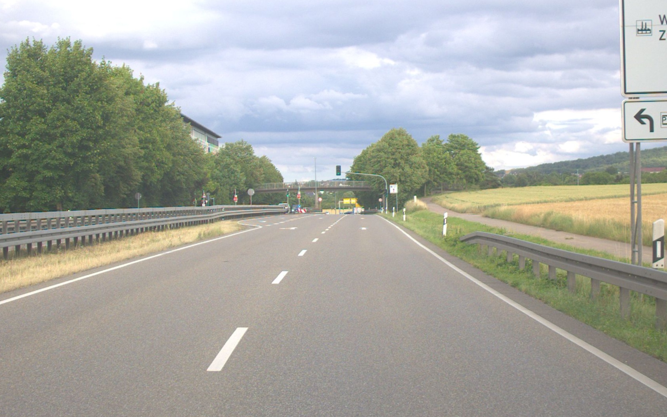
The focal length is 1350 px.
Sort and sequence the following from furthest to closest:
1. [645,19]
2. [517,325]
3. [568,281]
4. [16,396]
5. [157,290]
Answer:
[568,281]
[157,290]
[645,19]
[517,325]
[16,396]

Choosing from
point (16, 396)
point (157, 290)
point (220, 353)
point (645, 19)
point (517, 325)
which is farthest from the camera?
point (157, 290)

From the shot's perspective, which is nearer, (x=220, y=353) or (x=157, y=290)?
(x=220, y=353)

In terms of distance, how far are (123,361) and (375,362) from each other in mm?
2295

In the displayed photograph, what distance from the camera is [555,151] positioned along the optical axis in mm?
19771

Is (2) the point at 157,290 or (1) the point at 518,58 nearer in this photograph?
(1) the point at 518,58

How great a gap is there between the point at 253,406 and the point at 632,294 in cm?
855

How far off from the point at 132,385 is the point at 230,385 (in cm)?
78

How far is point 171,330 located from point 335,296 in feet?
17.5

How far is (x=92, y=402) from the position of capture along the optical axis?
9.78m

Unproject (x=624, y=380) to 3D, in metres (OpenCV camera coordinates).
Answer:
(2.38, 1.40, 11.13)

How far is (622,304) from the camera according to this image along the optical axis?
61.9 ft

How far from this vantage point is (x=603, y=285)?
19.1 meters

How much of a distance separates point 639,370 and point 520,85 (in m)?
8.69

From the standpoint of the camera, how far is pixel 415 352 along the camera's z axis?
13.2 meters

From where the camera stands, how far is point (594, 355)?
12941 mm

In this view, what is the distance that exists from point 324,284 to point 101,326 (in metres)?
7.98

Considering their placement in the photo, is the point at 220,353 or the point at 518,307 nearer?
the point at 220,353

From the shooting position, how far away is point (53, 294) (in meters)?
20.3

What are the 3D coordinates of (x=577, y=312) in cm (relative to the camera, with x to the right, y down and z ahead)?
(322, 136, 1793)

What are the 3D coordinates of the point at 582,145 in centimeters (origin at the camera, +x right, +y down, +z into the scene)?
(363, -90, 1975)

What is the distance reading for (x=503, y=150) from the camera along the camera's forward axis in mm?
19976

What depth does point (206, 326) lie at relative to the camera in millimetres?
15657
